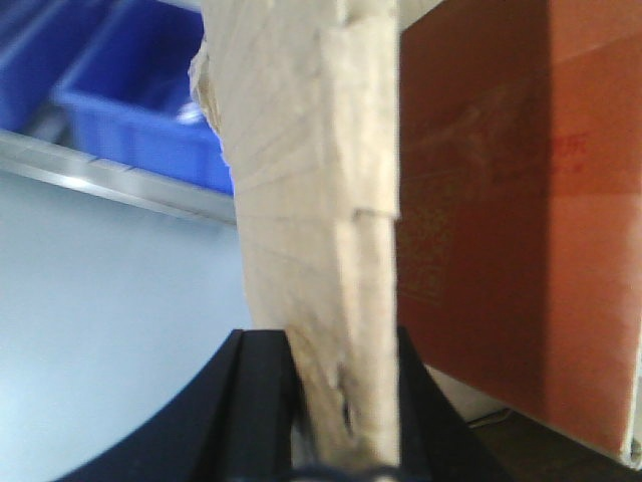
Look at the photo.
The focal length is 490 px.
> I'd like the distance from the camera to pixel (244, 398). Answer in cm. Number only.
8.6
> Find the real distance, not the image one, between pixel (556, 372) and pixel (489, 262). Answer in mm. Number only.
52
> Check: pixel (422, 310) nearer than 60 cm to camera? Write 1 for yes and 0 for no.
1
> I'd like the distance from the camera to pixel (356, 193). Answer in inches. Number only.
3.1
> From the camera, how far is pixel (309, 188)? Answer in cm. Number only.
9.6
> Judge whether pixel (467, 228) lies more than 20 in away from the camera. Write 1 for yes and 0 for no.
0
